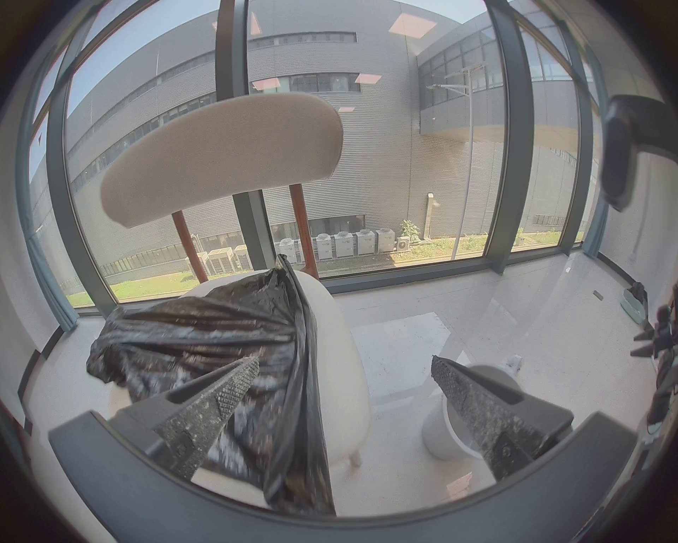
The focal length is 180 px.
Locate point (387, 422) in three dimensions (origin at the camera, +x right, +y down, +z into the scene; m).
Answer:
(0.149, 0.464, 0.456)

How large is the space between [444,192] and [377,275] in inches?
23.95

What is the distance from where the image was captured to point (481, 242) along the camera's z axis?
1097mm

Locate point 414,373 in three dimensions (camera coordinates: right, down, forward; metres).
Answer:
(0.274, 0.370, 0.590)

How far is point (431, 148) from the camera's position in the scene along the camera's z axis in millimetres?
762

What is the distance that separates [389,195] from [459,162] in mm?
470

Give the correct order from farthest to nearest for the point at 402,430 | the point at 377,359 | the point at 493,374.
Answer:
the point at 377,359 > the point at 402,430 > the point at 493,374

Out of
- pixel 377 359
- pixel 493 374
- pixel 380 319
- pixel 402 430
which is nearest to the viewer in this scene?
pixel 493 374

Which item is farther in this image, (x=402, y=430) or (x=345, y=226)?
(x=345, y=226)

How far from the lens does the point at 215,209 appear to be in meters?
0.755

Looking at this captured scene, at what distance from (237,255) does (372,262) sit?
0.746 metres

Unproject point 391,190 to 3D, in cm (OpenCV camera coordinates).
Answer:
(26.3, -40.6, 85.1)

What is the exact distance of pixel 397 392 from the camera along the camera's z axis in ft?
1.760

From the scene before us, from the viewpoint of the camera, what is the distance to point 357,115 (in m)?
0.662

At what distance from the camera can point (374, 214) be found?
35.69 inches

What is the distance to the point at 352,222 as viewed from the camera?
2.998 feet

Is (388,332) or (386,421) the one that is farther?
(388,332)

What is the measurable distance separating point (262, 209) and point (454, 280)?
3.796 ft

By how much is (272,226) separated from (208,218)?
330 mm

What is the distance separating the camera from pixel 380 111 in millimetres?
660

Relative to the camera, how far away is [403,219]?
94.0 centimetres

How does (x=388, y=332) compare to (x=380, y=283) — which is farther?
(x=380, y=283)

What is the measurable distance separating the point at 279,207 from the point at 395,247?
0.660 metres
